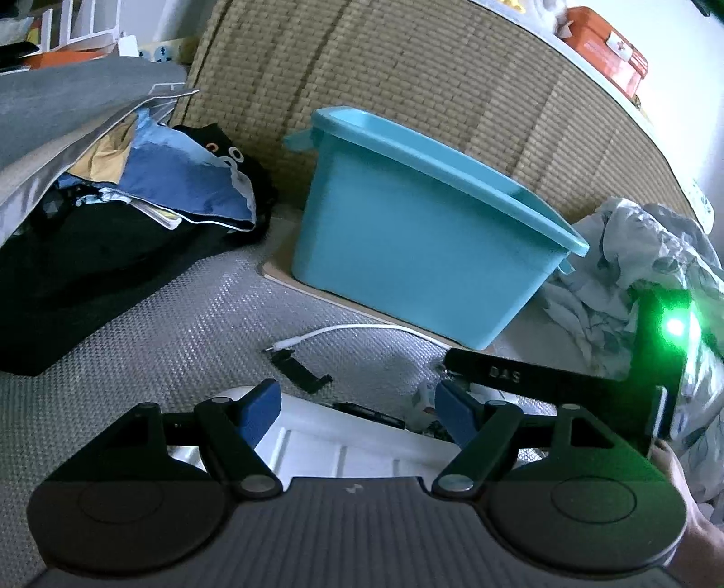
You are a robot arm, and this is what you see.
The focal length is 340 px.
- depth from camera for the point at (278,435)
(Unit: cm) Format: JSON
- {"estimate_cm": 17.4}
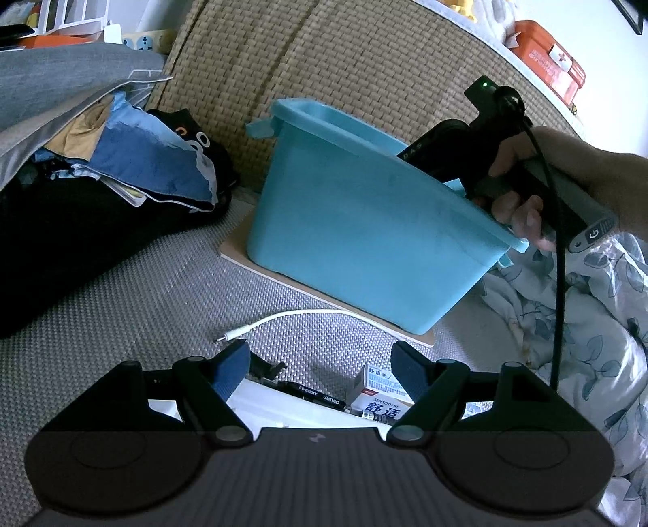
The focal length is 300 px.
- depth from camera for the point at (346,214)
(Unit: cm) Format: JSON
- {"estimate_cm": 25.1}
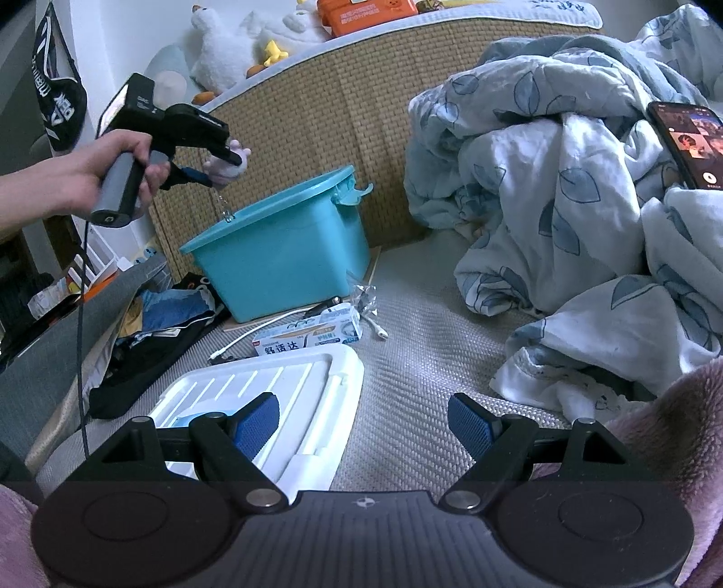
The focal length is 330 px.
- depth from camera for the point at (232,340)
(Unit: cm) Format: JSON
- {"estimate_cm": 48.4}
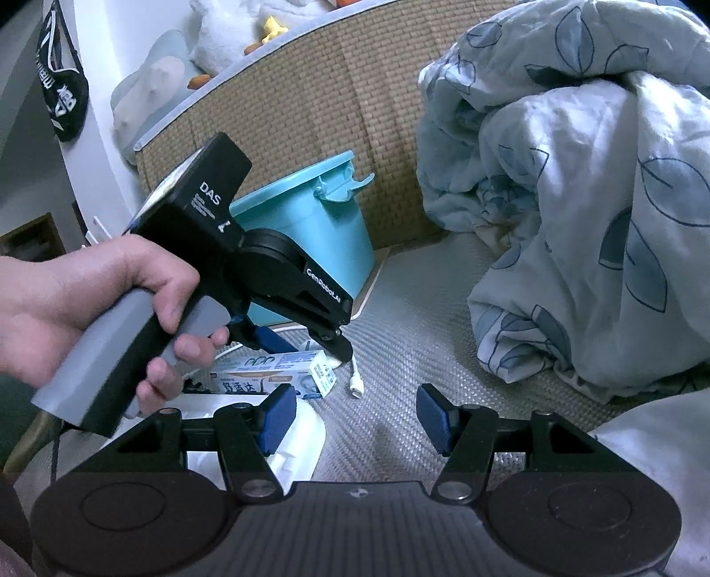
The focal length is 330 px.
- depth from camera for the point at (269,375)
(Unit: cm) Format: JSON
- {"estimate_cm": 25.8}
